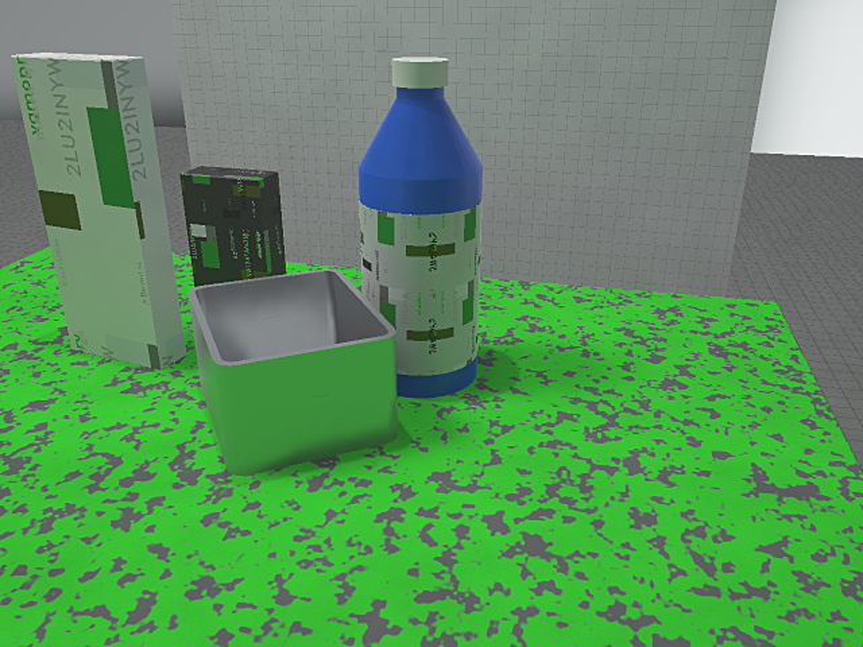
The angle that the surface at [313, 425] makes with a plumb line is 0°.
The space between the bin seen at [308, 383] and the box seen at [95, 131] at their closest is 3.4 centimetres.
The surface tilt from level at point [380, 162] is 59°.
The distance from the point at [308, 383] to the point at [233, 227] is 22.0 centimetres.
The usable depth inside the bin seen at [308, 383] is 5.7 centimetres.
